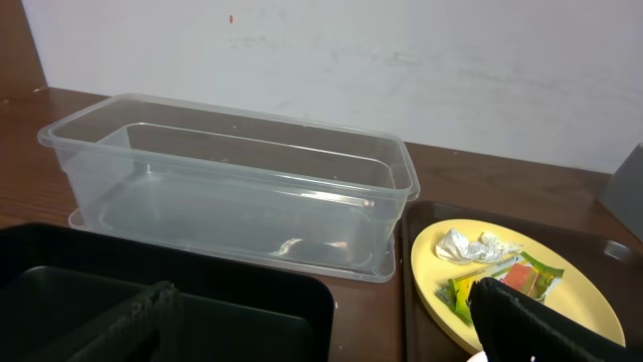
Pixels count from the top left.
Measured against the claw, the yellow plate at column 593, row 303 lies right.
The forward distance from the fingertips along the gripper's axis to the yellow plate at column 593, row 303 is 6.0 inches.
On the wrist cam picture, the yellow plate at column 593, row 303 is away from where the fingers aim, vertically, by 6.5 inches down.
